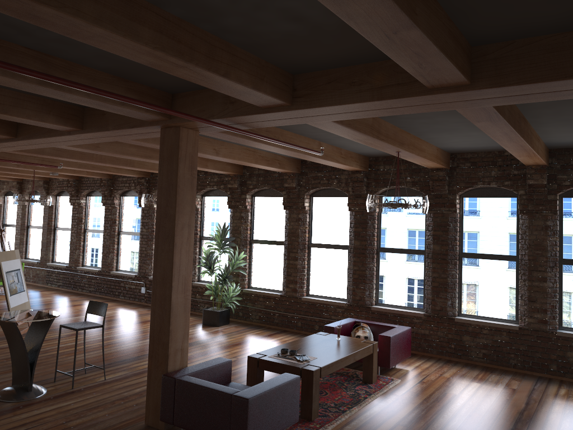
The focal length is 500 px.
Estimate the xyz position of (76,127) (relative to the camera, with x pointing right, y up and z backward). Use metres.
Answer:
(-2.44, 0.75, -5.78)

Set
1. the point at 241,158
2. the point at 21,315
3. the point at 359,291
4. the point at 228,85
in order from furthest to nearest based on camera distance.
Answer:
the point at 359,291, the point at 241,158, the point at 21,315, the point at 228,85

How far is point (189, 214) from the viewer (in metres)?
5.25

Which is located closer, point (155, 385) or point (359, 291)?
point (155, 385)

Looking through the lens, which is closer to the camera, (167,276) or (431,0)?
(431,0)

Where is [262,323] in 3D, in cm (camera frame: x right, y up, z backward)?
(-49, -270, -1019)

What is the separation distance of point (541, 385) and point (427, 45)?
6125 mm

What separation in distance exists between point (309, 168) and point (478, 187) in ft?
10.4

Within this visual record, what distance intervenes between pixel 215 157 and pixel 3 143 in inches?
117

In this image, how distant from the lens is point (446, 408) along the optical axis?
19.3ft

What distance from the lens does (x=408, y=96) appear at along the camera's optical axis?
3.66 metres

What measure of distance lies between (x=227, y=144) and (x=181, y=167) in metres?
2.92

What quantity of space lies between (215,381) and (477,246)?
197 inches

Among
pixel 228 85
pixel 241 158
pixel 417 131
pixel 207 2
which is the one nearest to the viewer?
pixel 207 2

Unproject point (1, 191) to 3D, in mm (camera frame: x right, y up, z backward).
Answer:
(-9340, 29, -16240)

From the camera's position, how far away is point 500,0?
2737mm

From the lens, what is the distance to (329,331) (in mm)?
7462

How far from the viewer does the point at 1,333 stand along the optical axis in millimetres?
8676

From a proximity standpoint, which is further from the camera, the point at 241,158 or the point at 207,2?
the point at 241,158

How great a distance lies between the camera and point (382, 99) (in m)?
3.78

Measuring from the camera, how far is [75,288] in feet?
45.0

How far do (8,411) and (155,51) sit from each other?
14.8 feet

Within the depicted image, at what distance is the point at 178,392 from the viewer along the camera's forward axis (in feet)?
15.5
